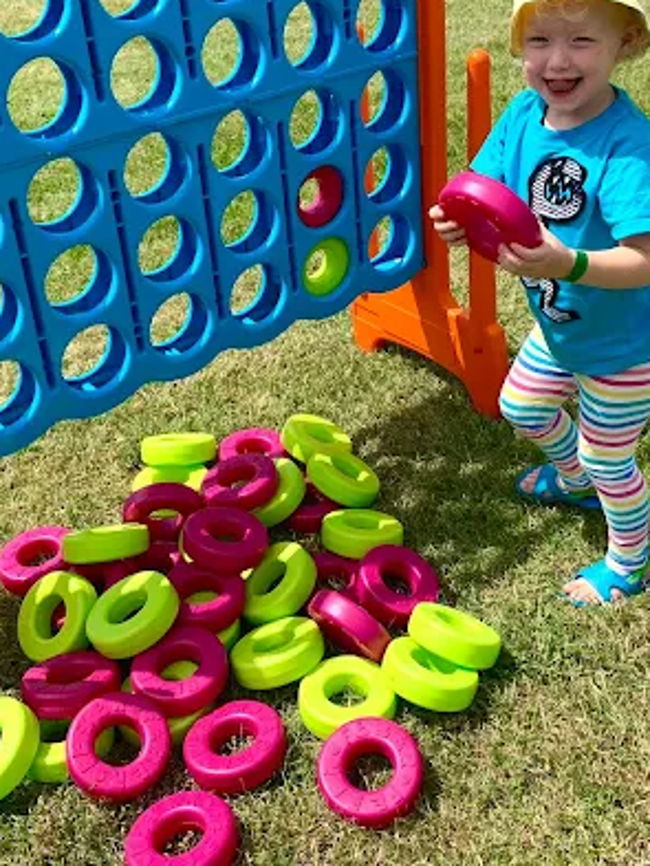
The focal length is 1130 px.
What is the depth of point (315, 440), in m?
3.336
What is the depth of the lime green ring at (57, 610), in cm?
271.7
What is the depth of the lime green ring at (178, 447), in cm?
327.5
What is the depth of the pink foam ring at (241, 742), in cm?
239.3
